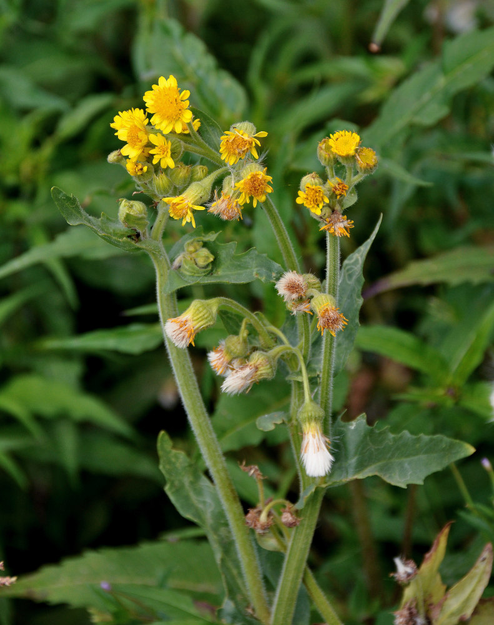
(1) What is the length of the narrow pointed leaf at (351, 299) at its widest or tallest, whichever is longer? Answer in mm. Tell me briefly.
Solution: Roughly 64mm at its longest.
(2) With the gripper opened to 20mm, will the hairy stem at (210, 447) fit between the fingers?
Solution: yes
(3) Can you estimate how wide the green stem at (327, 335) actually is? Answer in mm. Answer in a sentence.
Solution: It measures about 4mm.
